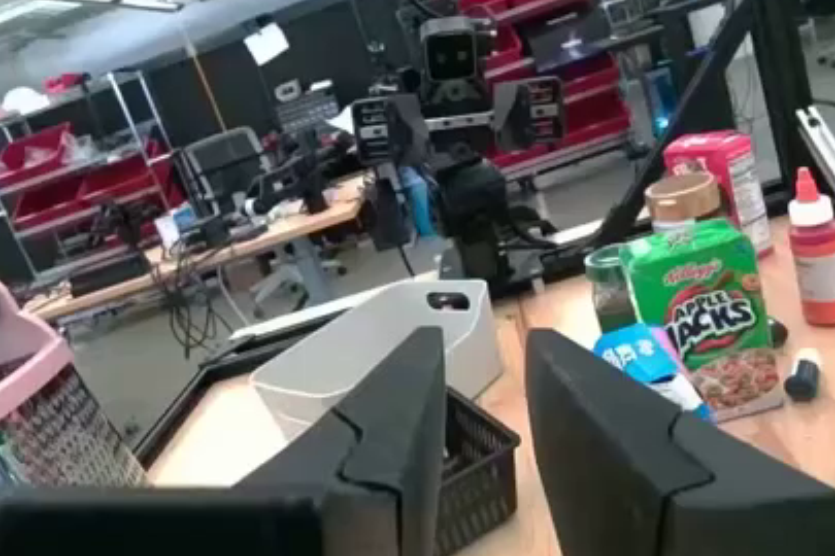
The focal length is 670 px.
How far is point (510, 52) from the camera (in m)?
4.446
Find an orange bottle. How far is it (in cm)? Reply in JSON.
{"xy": [817, 229], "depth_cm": 47.7}
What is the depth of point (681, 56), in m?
3.898
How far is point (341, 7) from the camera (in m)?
4.601
